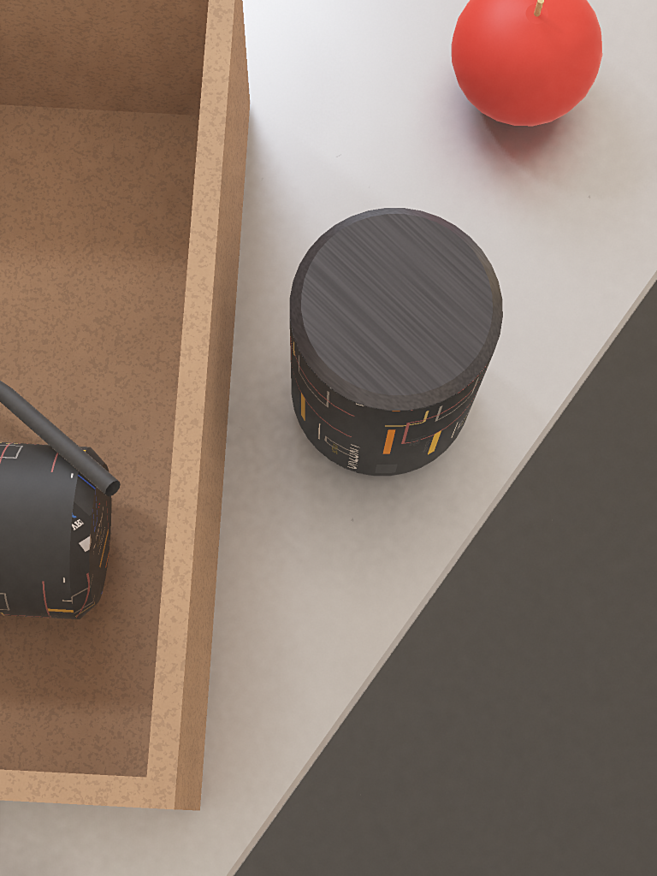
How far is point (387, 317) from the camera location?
0.510 meters

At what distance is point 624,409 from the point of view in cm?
149.4

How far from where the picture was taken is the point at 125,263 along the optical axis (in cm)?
62.7

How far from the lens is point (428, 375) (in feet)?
1.659

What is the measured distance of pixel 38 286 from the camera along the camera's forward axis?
0.624 meters

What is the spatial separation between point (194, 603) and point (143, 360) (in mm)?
153

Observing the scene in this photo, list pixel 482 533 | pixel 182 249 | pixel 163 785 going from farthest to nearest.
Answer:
pixel 482 533, pixel 182 249, pixel 163 785

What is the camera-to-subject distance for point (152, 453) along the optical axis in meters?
0.607

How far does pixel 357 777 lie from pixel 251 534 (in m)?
0.848

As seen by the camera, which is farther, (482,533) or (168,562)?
(482,533)

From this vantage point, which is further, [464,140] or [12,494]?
[464,140]

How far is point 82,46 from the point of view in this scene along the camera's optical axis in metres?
0.591

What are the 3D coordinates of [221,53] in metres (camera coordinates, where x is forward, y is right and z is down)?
(0.523, -0.038, -0.135)

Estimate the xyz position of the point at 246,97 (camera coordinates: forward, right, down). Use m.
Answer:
(0.625, -0.034, -0.143)

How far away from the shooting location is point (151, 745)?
464mm

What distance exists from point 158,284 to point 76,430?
0.071m

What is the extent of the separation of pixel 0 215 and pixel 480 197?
0.671 ft
